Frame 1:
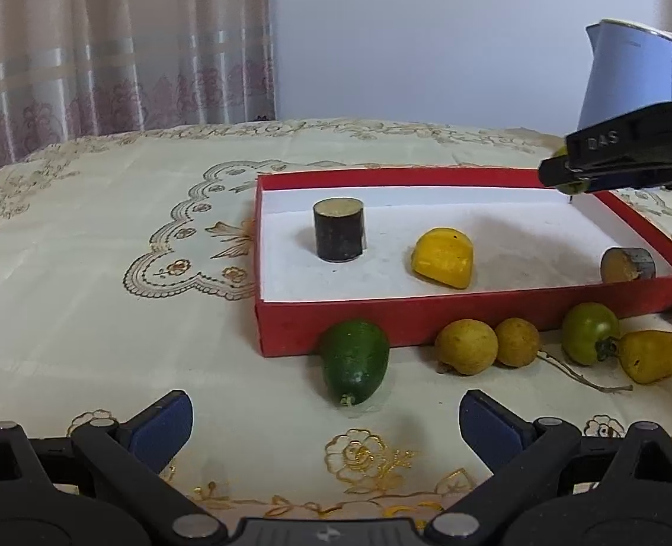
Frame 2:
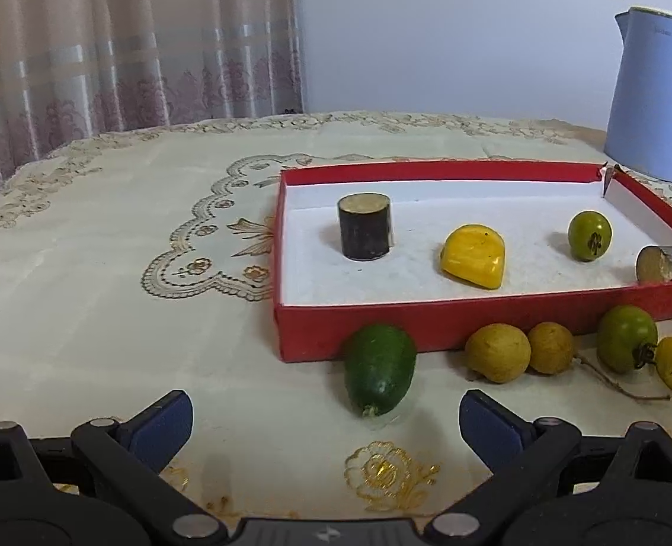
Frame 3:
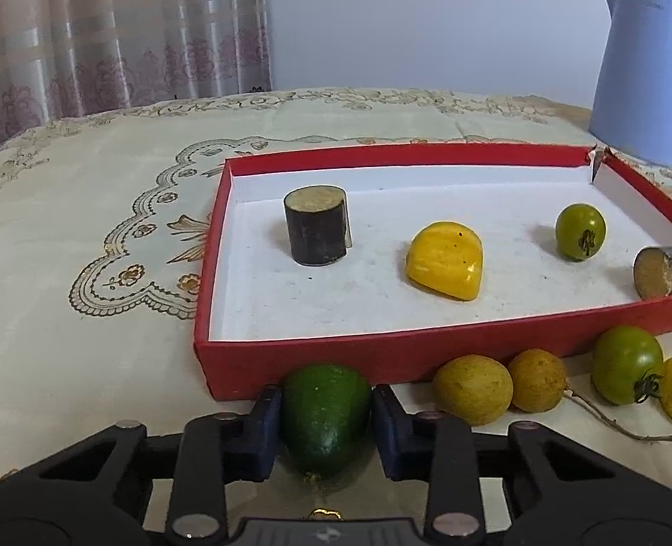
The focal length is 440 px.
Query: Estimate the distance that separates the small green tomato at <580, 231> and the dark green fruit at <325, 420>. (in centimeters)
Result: Around 19.6 centimetres, point to point.
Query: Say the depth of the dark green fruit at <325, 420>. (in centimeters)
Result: 13.3 centimetres or so.
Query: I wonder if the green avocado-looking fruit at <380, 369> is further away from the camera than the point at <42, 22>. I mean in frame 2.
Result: no
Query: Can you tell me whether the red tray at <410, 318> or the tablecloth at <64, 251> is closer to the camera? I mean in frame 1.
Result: The red tray is closest.
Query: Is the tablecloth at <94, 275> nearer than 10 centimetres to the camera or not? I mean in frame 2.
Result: no
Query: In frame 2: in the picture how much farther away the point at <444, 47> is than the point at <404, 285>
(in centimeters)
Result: Approximately 87.6 centimetres.
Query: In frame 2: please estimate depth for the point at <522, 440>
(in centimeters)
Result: Maybe 9.4 centimetres.
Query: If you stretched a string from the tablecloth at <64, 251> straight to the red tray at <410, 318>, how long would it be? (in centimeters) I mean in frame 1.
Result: Around 28.5 centimetres.
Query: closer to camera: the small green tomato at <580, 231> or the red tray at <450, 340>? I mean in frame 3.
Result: The nearer one is the red tray.
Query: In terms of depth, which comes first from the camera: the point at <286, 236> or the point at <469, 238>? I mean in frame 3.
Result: The point at <469, 238> is the nearer one.
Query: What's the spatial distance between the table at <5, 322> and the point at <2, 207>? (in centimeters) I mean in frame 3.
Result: Just about 21.1 centimetres.
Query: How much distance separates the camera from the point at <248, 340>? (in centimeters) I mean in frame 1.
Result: I'd estimate 23.3 centimetres.
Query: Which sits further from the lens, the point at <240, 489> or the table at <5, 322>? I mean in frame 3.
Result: The table at <5, 322> is deeper.
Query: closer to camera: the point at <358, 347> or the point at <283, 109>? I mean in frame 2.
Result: It looks like the point at <358, 347> is nearer.
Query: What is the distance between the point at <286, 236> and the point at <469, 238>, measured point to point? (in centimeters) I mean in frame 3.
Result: Just about 11.0 centimetres.
